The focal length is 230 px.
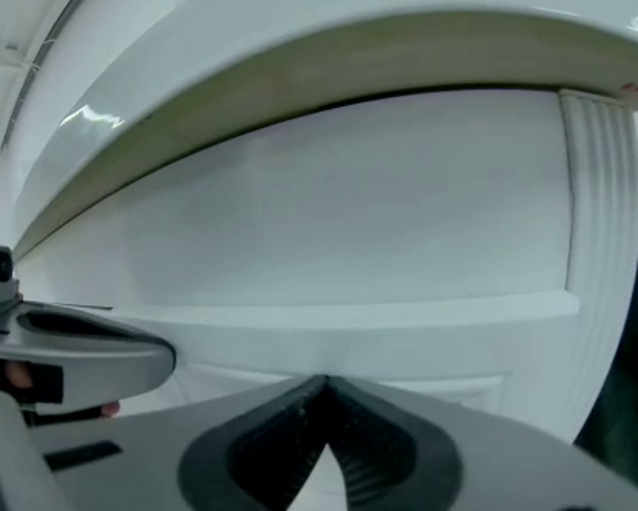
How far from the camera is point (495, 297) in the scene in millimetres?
81

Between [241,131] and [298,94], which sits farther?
[241,131]

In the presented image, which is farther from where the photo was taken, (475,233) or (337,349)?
(337,349)

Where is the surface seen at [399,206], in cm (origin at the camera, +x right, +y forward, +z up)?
(3.1, 8.7, 2.0)

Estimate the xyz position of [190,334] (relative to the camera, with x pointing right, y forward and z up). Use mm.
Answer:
(-79, 129, -47)

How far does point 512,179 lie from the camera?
0.234 ft

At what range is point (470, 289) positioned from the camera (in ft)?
0.28

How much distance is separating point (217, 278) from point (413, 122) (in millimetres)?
118

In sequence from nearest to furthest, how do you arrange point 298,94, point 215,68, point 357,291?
point 215,68 → point 298,94 → point 357,291

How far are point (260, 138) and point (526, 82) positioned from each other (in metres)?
0.11

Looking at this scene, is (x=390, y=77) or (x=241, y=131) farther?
(x=241, y=131)

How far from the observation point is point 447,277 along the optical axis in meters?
0.09

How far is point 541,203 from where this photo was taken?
0.07 m

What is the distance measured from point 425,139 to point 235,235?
0.09 m

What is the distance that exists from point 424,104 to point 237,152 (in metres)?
0.08

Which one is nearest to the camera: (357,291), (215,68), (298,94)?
(215,68)

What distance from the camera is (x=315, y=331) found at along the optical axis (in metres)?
0.11

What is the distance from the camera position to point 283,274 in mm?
109

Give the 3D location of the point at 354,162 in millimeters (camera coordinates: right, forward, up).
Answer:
(14, 88, 37)

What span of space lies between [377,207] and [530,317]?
0.09 m

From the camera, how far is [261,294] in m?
0.12

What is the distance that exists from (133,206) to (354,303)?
0.15 metres

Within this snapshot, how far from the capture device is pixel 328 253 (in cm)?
10.0
